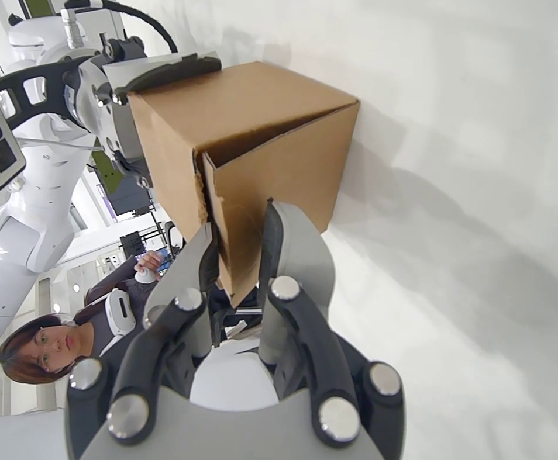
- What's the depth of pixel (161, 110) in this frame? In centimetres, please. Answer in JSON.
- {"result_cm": 10.9}
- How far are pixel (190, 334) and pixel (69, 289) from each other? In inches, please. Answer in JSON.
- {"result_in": 261.9}
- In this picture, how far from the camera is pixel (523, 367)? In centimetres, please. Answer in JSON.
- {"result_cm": 10.5}
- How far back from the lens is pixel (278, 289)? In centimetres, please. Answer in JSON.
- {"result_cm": 8.3}
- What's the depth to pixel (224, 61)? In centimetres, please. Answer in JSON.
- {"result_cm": 20.0}
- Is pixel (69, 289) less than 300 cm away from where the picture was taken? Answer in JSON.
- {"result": false}
